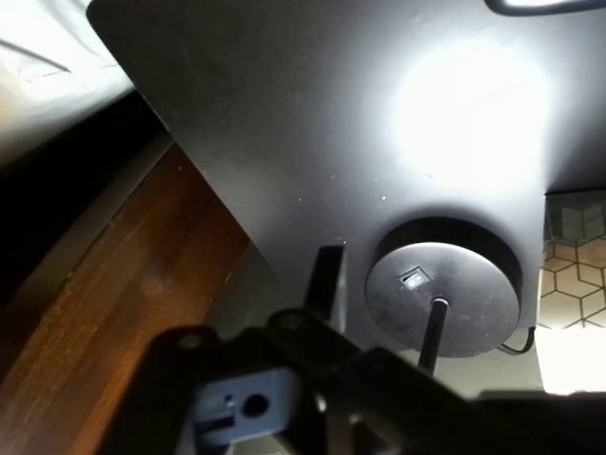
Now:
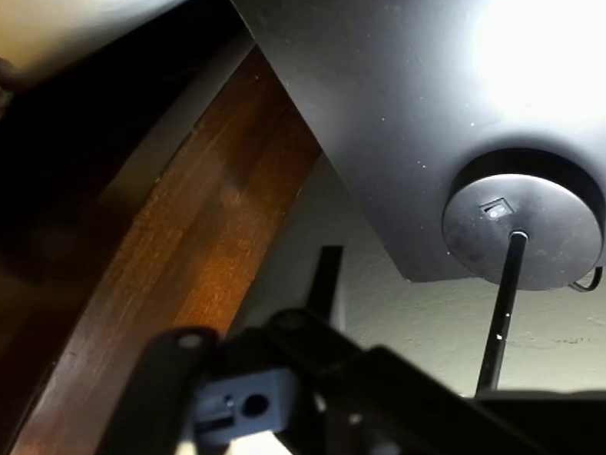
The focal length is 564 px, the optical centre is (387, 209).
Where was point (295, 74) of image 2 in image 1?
[211, 161]
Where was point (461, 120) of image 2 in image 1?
[374, 194]
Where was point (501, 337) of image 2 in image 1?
hidden
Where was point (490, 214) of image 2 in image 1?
[408, 283]
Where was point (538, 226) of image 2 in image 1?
[456, 291]
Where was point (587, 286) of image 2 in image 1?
[519, 348]
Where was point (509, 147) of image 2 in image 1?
[423, 217]
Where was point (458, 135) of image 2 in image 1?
[372, 209]
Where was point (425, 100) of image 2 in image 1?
[336, 178]
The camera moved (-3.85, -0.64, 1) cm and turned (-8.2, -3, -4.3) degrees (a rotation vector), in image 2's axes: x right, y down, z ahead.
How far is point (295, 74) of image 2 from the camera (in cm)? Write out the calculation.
Match in image 1: (211, 161)
Lens distortion: small
With the camera's turn undone = (211, 161) rotated by (8.2, 3, 4.3) degrees = (246, 67)
Shift in x = 246 - 295 = -49 px
Pixels from centre = 246 - 387 = -141 px
Depth = (focal length * move right - pixels from centre * move ahead) / shift = (564 * (-3.85) - (-141) * 1) / (-49) = (-2171.4 - (-141)) / (-49) = -2030.4 / (-49) = 41.4 cm
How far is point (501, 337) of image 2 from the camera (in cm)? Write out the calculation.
Match in image 1: hidden, so can't triangulate
Depth by eye ~ 34.1 cm
